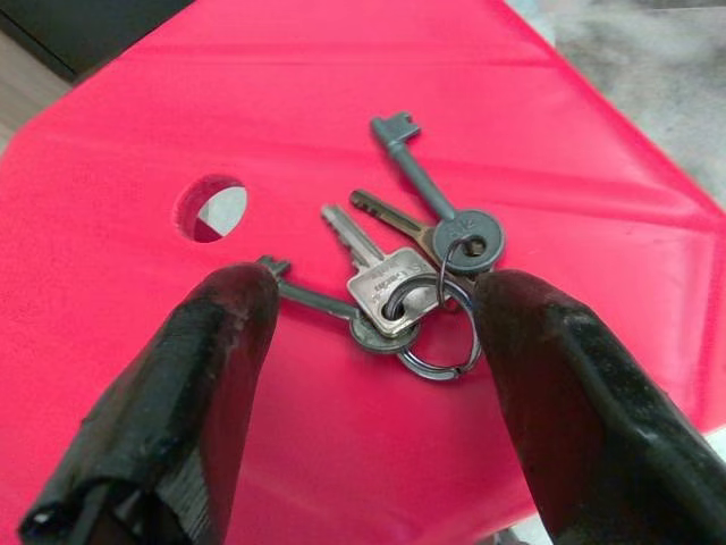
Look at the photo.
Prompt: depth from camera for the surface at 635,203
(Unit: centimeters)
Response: 12.6

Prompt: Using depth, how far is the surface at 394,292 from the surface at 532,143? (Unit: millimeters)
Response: 67

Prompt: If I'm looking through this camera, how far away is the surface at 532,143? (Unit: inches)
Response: 5.7

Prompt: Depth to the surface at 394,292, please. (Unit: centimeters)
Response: 12.7

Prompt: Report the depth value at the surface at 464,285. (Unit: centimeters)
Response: 12.6

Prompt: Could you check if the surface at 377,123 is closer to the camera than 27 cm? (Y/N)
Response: Y

